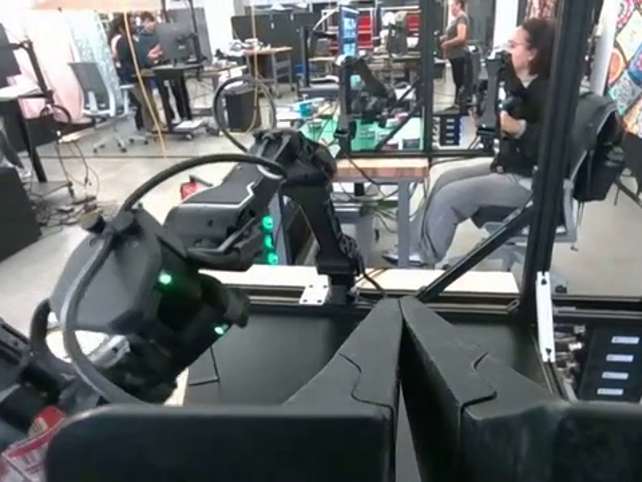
Seen from the camera, the spot at pixel <232, 46> lies at a depth of 5.2 m.
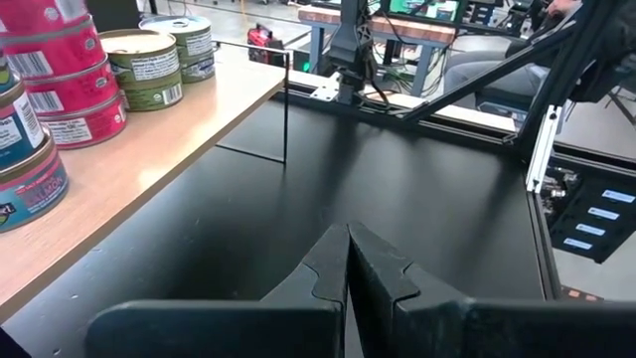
Seen from the camera, the spot at pixel <214, 268> lies at a depth of 0.4 m.
